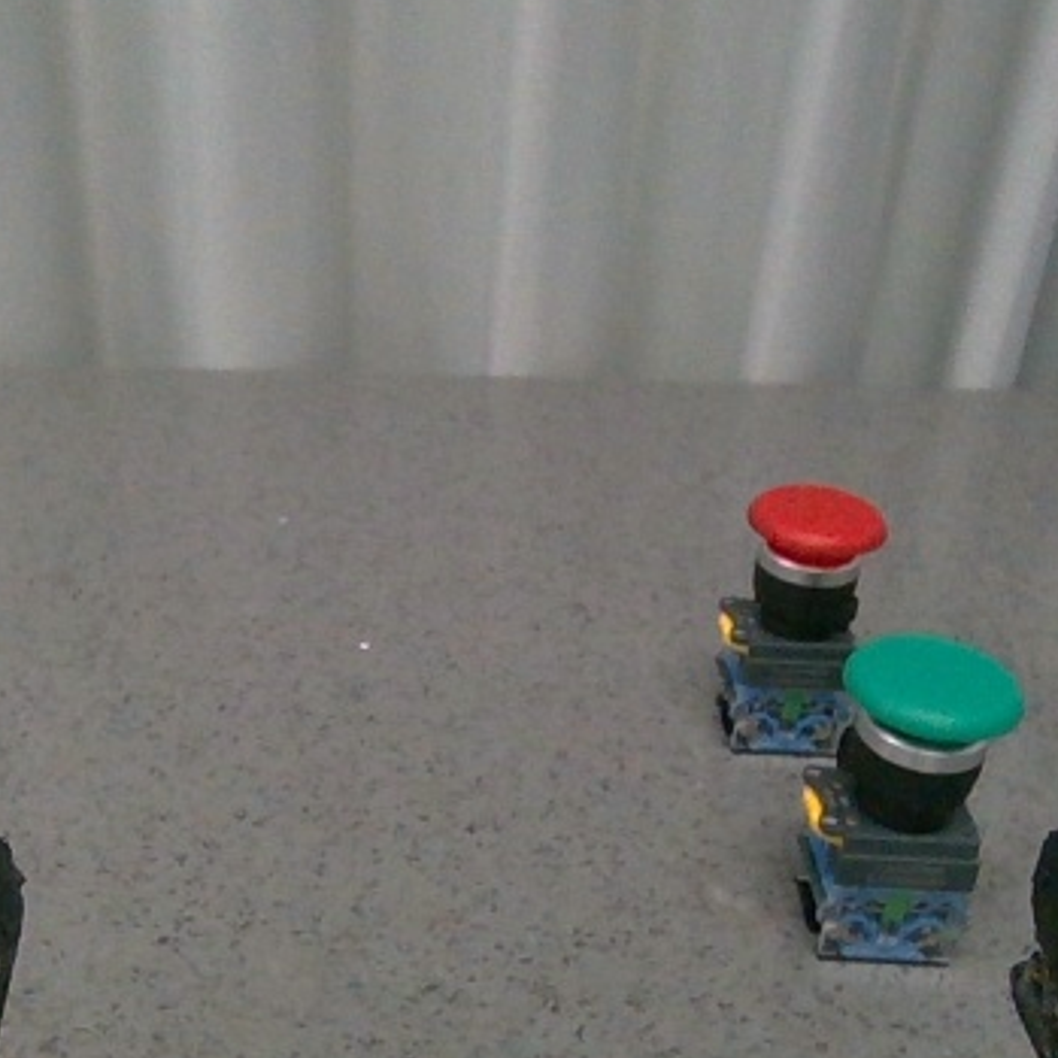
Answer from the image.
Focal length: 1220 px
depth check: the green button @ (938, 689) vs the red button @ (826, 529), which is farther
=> Probably the red button.
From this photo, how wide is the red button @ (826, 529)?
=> About 35 mm.
